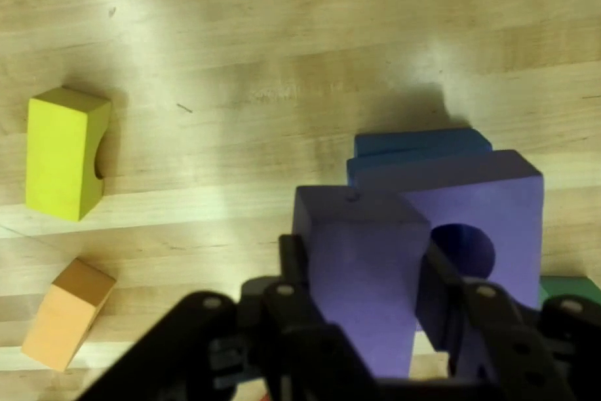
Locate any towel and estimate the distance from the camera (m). Towel not found.
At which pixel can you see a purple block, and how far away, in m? 366,287, 0.154 m
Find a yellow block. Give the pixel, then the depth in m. 57,155, 0.297 m
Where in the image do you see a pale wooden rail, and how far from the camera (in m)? Not in frame.
